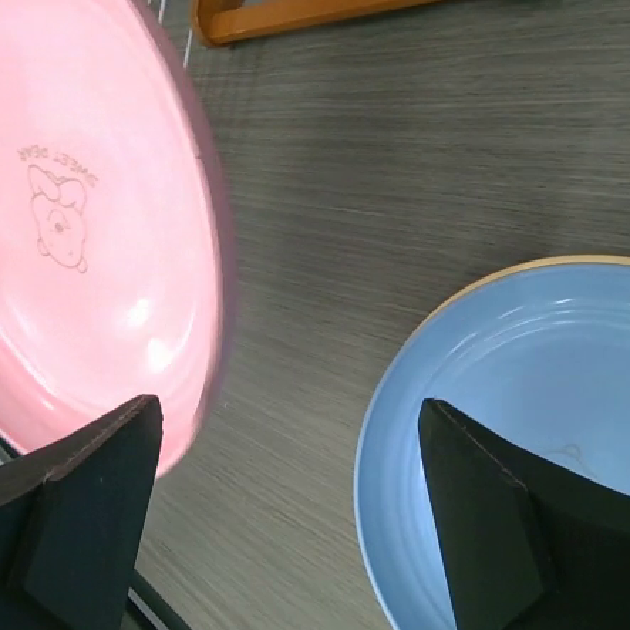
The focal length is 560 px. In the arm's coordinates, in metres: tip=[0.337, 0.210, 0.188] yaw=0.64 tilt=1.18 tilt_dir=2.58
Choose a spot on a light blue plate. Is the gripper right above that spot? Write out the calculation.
Light blue plate: pixel (610, 369)
Spot straight below the gripper: (508, 420)
Gap right in the image ≈ 0.046 m
Gap up in the image ≈ 0.021 m
Image right, in the arm's axes = (cos(yaw), sin(yaw)) = (cos(0.64), sin(0.64)) = (0.802, 0.597)
Image up, in the arm's axes = (-sin(yaw), cos(yaw)) = (-0.597, 0.802)
Move = gap right × image right + gap up × image up = 0.046 × (0.802, 0.597) + 0.021 × (-0.597, 0.802) = (0.024, 0.044) m
New position = tip + move = (0.337, 0.210) + (0.024, 0.044) = (0.361, 0.254) m
Length of the move = √(0.024² + 0.044²) = 0.050 m
Lined up (within 0.02 m)? 0.050 ≥ 0.02, so no
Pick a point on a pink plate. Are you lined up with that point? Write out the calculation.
Pink plate: pixel (44, 117)
Spot straight below the gripper: (508, 420)
Gap right in the image ≈ -0.085 m
Gap up in the image ≈ 0.103 m
Image right, in the arm's axes = (cos(yaw), sin(yaw)) = (cos(0.64), sin(0.64)) = (0.802, 0.597)
Image up, in the arm's axes = (-sin(yaw), cos(yaw)) = (-0.597, 0.802)
Move = gap right × image right + gap up × image up = -0.085 × (0.802, 0.597) + 0.103 × (-0.597, 0.802) = (-0.130, 0.032) m
New position = tip + move = (0.337, 0.210) + (-0.130, 0.032) = (0.207, 0.242) m
Length of the move = √((-0.130)² + 0.032²) = 0.134 m
Lined up (within 0.02 m)? 0.134 ≥ 0.02, so no
